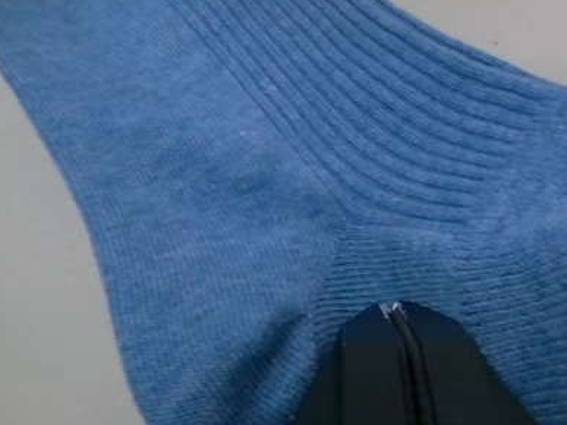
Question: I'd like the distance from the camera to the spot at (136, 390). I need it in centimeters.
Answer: 9.6

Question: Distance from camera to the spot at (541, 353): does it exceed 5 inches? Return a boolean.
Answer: False

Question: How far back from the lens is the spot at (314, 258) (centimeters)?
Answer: 10.1

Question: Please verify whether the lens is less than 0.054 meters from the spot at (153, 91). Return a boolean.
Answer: False

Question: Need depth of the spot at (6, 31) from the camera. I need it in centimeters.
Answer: 15.9

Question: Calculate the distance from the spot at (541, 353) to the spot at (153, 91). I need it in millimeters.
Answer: 100

